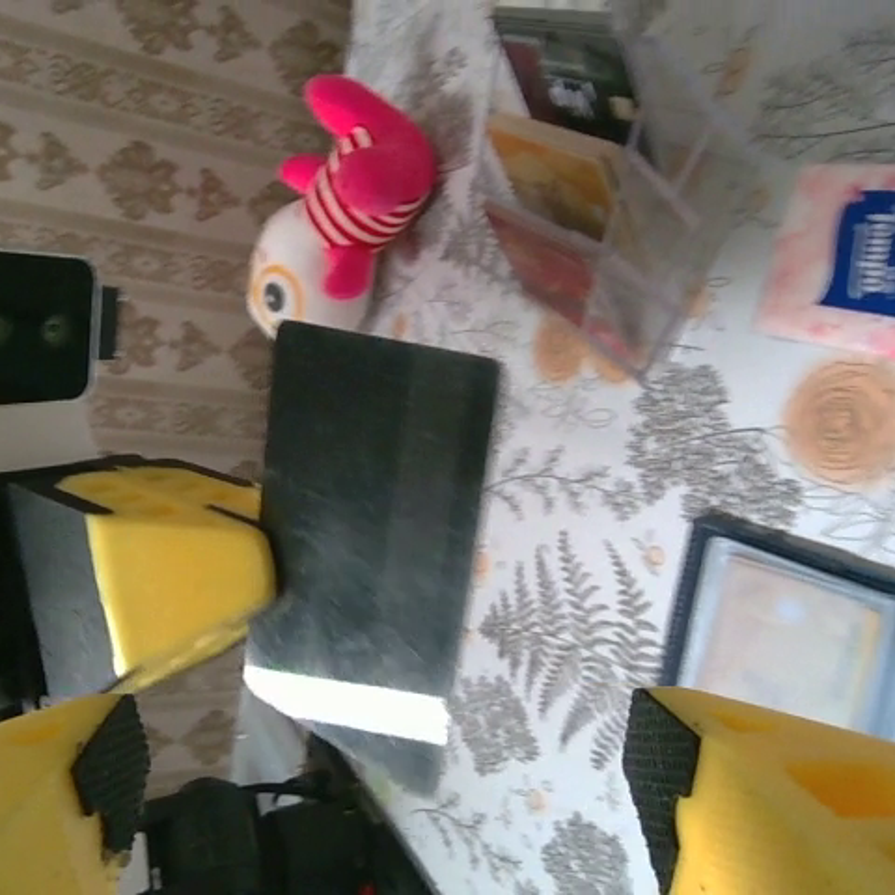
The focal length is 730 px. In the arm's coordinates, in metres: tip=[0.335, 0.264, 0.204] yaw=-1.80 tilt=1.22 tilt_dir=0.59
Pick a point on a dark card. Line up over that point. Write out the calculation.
Dark card: pixel (383, 502)
Where the gripper would land: right of the image
Error right in the image ≈ -0.032 m
Error up in the image ≈ 0.036 m
Image right, in the arm's axes = (cos(yaw), sin(yaw)) = (cos(-1.80), sin(-1.80)) = (-0.227, -0.974)
Image up, in the arm's axes = (-sin(yaw), cos(yaw)) = (0.974, -0.227)
Move = error right × image right + error up × image up = -0.032 × (-0.227, -0.974) + 0.036 × (0.974, -0.227) = (0.042, 0.023) m
Goal = tip + move = (0.335, 0.264) + (0.042, 0.023) = (0.377, 0.287) m
Length of the move = √(0.042² + 0.023²) = 0.048 m
Already lined up (within 0.02 m)? 0.048 ≥ 0.02, so no
